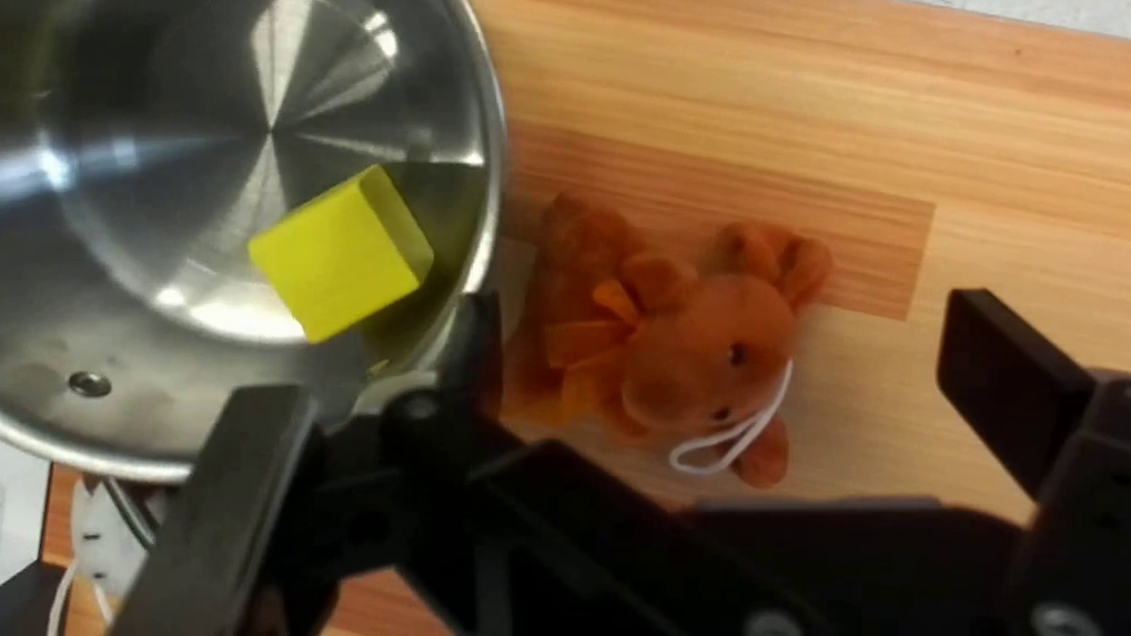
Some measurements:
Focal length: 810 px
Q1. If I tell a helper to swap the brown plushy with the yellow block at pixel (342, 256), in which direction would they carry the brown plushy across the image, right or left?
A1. Left

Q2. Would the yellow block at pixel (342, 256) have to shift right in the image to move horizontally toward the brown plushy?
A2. Yes

